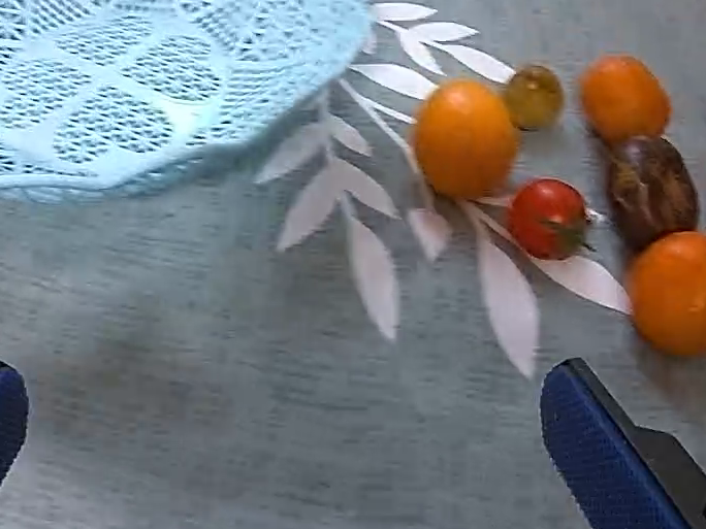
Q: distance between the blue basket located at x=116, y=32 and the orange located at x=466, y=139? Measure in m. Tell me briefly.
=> Just about 0.169 m.
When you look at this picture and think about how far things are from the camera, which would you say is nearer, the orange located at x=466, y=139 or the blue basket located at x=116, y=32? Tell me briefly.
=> That's the orange.
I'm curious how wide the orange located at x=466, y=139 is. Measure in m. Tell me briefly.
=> My estimate is 0.037 m.
